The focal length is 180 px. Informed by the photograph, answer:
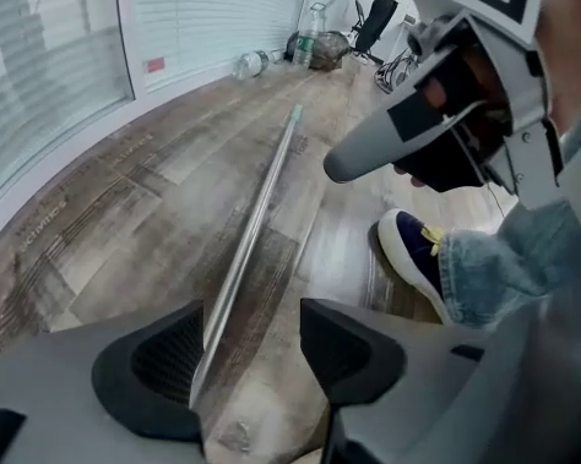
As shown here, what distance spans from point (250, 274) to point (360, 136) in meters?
0.17

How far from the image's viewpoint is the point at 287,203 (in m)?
0.27

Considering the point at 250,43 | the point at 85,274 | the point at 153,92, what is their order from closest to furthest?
the point at 85,274
the point at 153,92
the point at 250,43

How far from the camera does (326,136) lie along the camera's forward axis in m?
0.40

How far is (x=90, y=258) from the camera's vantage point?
0.450ft

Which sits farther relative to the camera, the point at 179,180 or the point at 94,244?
the point at 179,180

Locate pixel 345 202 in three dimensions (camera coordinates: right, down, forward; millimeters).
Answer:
(91, -47, 304)

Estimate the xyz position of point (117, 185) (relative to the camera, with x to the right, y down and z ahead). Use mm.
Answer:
(-247, -63, 188)

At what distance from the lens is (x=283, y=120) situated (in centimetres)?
38.2

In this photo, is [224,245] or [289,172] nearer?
[224,245]

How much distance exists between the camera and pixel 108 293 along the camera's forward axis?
13.4 cm

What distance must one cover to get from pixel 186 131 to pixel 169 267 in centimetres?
26.2

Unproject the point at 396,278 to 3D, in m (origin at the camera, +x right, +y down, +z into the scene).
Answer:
(0.157, 0.070, 0.265)

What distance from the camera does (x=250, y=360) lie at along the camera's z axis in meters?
0.16

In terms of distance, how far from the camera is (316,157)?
0.34 m

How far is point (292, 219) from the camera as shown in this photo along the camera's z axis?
0.26m

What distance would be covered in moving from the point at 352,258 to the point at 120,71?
1.708 ft

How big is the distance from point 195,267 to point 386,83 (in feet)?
5.16

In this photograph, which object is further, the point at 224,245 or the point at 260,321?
the point at 224,245

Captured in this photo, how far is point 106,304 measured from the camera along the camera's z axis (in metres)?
0.13

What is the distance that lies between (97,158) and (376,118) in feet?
1.28

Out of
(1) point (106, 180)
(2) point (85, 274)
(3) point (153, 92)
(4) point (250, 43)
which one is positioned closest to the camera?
(2) point (85, 274)

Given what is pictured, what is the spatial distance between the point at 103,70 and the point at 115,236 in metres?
0.32
